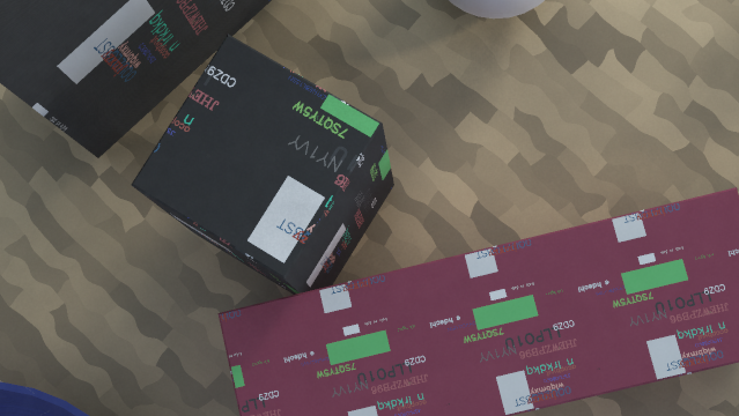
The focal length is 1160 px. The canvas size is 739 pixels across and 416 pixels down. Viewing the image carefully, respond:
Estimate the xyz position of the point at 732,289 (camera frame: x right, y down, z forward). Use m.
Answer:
(0.141, 0.032, 0.457)

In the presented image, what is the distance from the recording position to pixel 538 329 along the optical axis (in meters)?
0.458

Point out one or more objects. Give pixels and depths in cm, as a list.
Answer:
- box [500, 332]: 45.9 cm

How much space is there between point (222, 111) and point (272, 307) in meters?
0.084

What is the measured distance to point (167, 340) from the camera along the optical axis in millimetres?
540

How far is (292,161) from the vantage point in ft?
1.413

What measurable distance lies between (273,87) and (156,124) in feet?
0.459

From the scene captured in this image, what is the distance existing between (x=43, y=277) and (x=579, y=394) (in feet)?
0.850

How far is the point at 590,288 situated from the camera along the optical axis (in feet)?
1.508

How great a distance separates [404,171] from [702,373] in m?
0.162

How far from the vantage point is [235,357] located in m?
0.463

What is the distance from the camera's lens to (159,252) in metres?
0.548

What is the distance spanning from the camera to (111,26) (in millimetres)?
463

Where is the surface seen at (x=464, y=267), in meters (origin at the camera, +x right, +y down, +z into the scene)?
(0.038, 0.024, 0.464)

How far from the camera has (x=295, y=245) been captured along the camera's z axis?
0.425 metres
